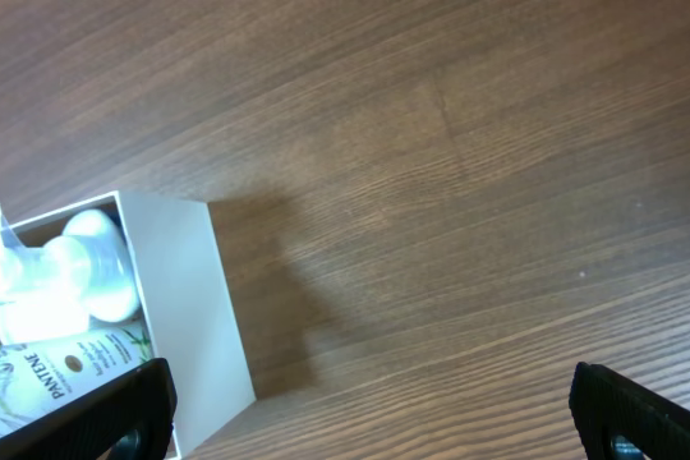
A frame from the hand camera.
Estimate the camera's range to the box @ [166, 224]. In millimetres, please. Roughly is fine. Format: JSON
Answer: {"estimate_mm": 317}
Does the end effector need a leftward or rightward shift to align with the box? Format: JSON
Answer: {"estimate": "left"}
